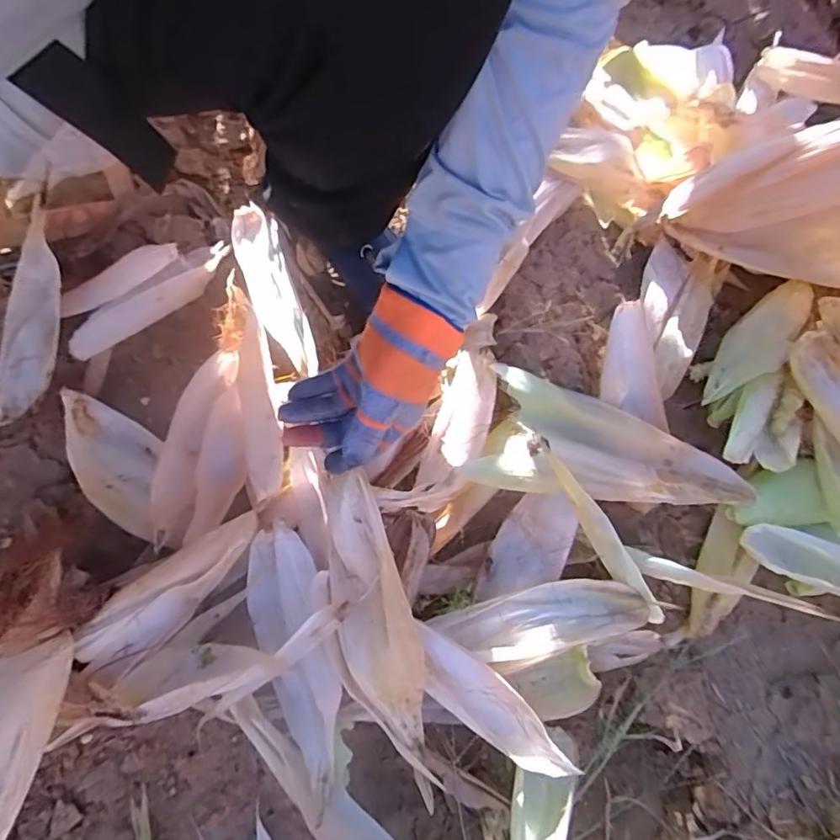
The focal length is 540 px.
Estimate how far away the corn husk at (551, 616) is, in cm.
48.1
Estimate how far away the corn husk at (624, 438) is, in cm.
49.6
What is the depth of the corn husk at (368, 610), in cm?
46.0
